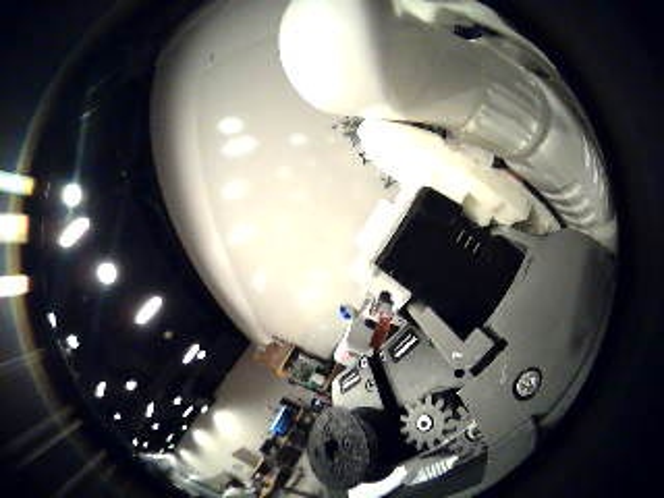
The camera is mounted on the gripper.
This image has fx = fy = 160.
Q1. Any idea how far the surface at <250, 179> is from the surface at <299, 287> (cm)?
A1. 77.5 cm.

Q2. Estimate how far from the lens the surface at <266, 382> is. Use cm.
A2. 430.1 cm.

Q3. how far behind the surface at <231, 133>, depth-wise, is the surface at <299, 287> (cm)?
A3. 49.3 cm.

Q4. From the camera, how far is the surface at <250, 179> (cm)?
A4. 74.3 cm.

